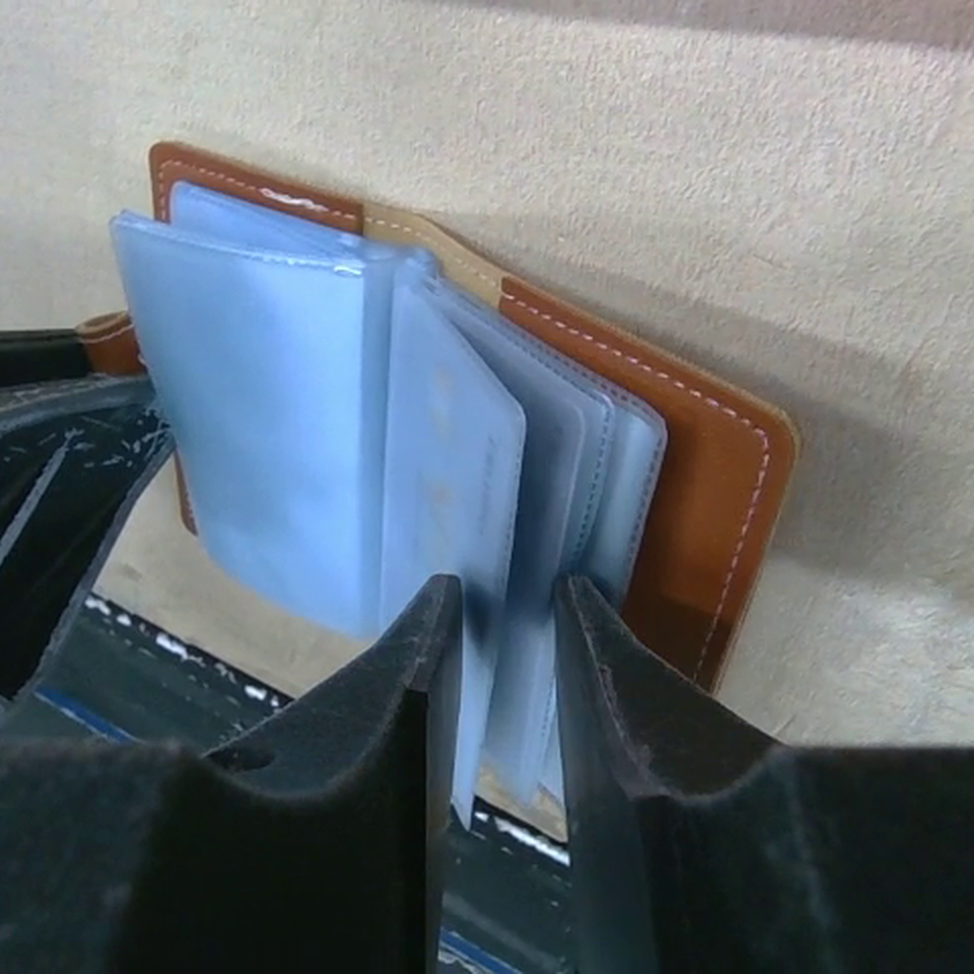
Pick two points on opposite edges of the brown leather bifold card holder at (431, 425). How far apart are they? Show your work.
Physical size ~ 13.9 cm
Edges: (128, 318), (731, 646)
Size in pixels = sqrt((731 - 128)**2 + (646 - 318)**2) = 686 px
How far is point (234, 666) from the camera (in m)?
0.274
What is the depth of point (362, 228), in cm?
17.3
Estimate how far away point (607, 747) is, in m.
0.079
